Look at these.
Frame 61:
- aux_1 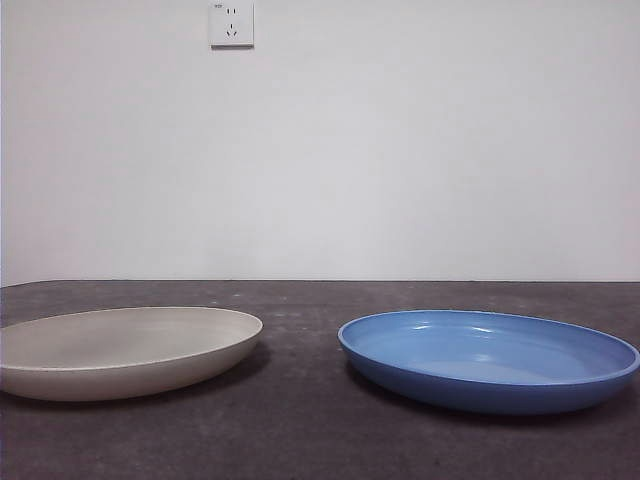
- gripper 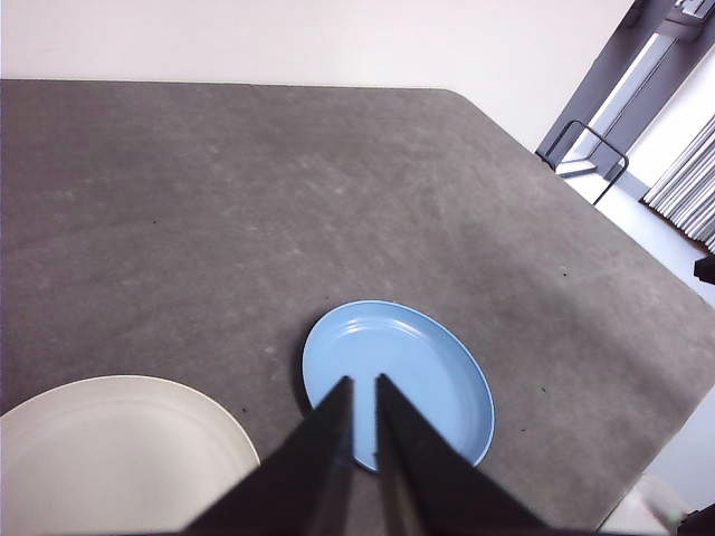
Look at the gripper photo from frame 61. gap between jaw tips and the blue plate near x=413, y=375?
413 mm.
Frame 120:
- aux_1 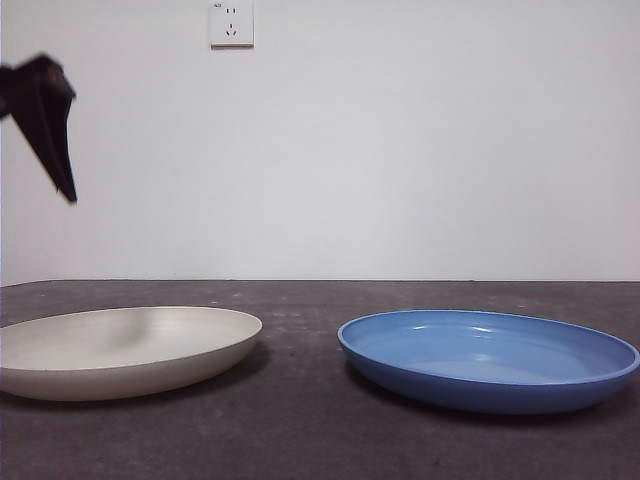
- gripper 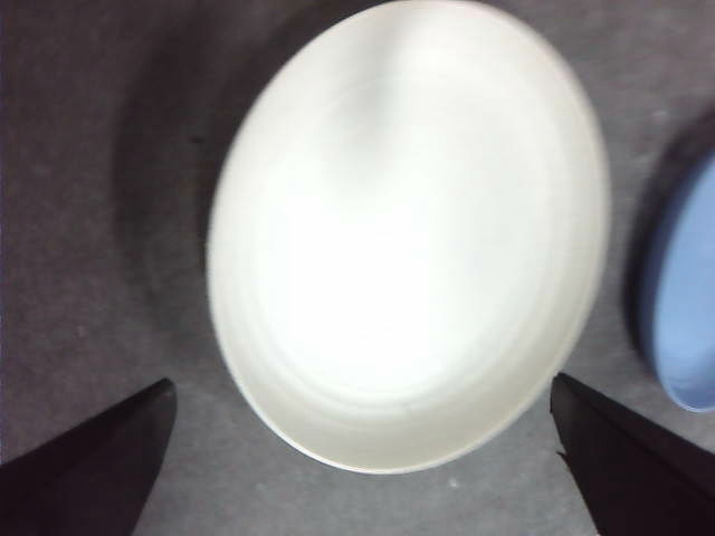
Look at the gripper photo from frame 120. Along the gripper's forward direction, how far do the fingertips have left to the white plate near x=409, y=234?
127 mm.
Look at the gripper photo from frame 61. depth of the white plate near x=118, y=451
379 mm.
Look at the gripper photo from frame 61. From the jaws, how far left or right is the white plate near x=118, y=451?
185 mm left.
